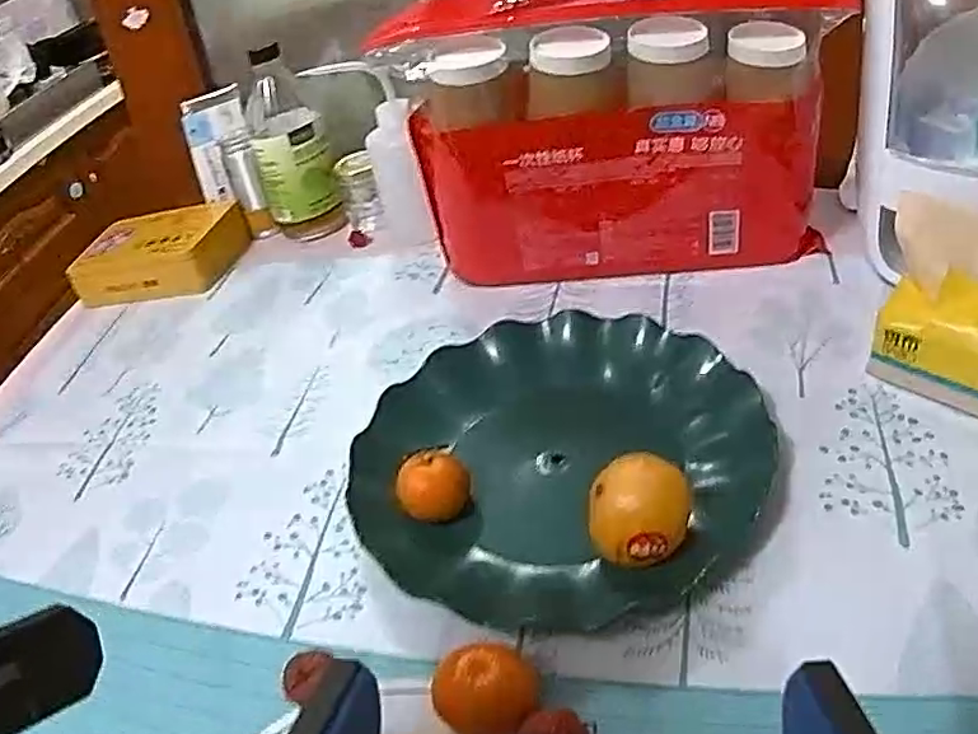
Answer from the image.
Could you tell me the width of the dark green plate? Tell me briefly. Somewhere near 23.7 centimeters.
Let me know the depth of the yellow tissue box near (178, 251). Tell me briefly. It's roughly 63.1 centimeters from the lens.
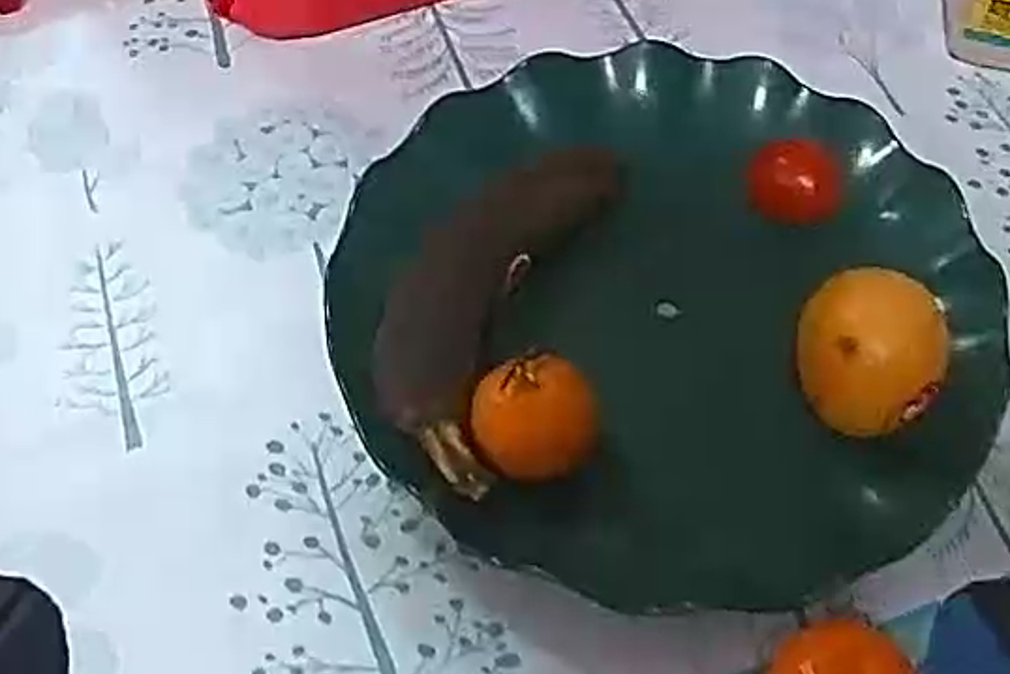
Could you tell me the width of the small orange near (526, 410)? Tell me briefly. Somewhere near 3.9 centimeters.
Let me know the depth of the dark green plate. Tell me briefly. It's roughly 36.5 centimeters from the lens.
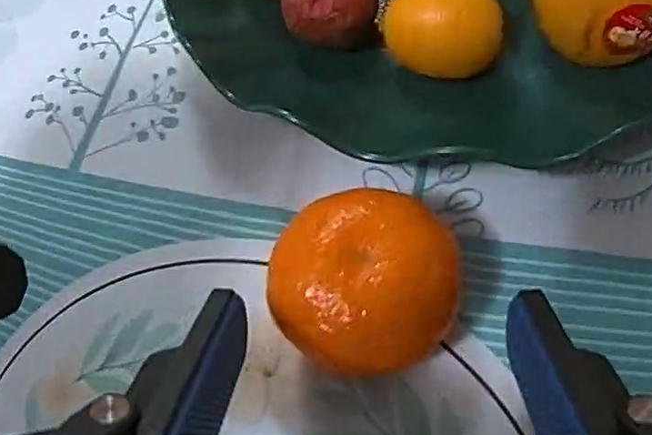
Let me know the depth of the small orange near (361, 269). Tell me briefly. It's roughly 11.6 centimeters from the lens.
